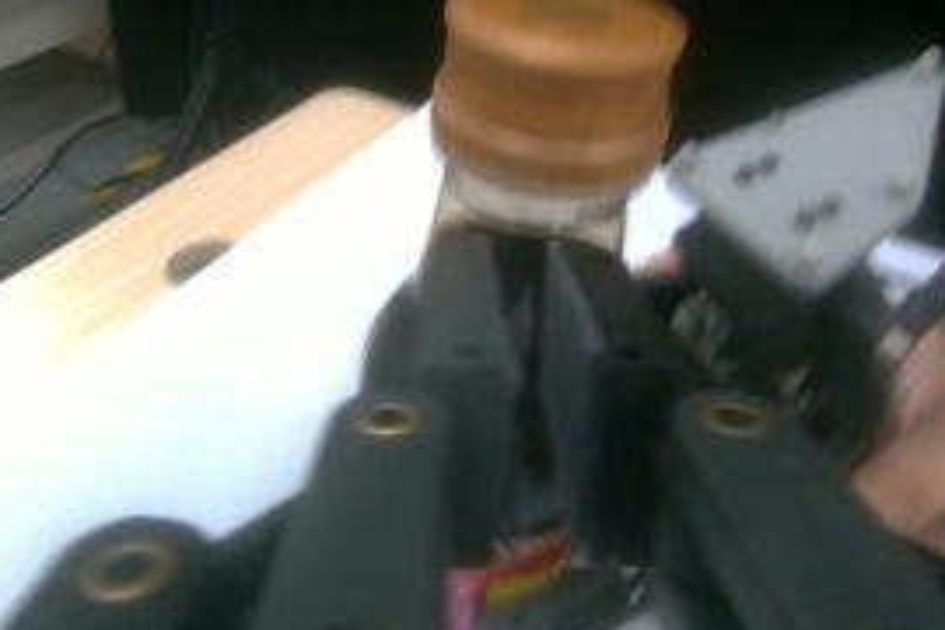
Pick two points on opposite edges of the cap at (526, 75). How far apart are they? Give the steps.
Real size ≈ 3.6 cm
Opposite edges: (446, 59), (669, 104)
Size in the image = √((669 - 446)² + (104 - 59)²) = 227 px
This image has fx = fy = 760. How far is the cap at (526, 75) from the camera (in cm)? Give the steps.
Depth = focal length × real size / size in the image = 760 × 3.6 / 227 = 12.1 cm
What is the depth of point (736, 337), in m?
0.208
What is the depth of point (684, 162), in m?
0.192
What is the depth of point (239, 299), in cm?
41.5
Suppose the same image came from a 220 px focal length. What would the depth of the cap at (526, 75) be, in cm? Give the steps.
Depth = focal length × real size / size in the image = 220 × 3.6 / 227 = 3.5 cm
